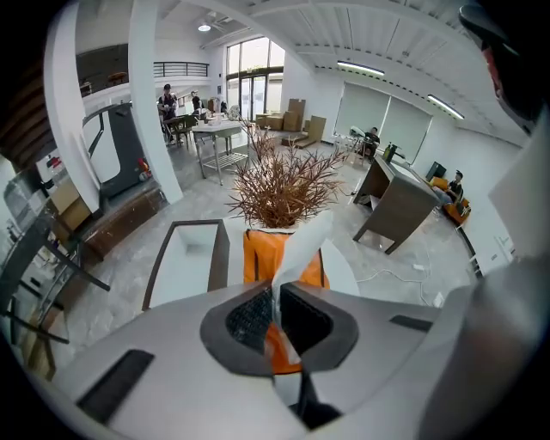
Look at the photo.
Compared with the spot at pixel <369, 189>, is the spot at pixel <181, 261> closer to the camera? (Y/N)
Y.
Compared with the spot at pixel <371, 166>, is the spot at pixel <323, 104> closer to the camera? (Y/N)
N.
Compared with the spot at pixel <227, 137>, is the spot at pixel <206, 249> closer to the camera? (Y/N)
Y.
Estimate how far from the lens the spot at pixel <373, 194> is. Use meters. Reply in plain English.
I'd estimate 1.47 m.
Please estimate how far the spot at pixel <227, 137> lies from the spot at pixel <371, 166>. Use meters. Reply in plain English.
Somewhere around 1.93 m.
